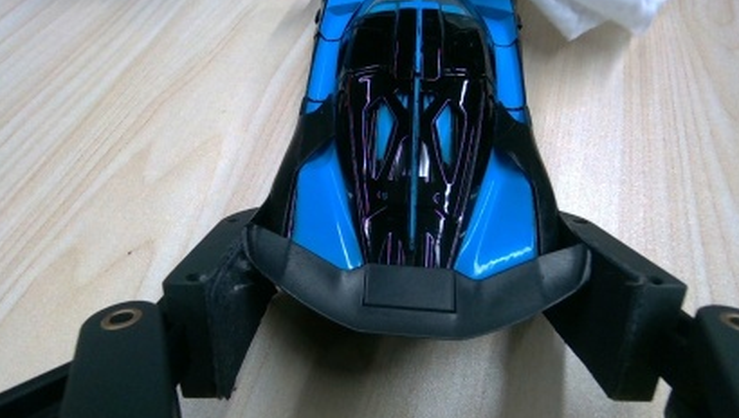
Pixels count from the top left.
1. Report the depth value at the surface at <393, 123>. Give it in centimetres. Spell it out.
Eight centimetres.
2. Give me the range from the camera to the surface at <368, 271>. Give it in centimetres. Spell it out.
Seven centimetres.
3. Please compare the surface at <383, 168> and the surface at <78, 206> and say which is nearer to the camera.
The surface at <383, 168>.
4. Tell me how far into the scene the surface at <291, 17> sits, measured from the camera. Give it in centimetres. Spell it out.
Seventeen centimetres.
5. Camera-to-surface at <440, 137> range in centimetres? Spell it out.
Eight centimetres.
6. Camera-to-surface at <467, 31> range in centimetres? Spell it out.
Nine centimetres.
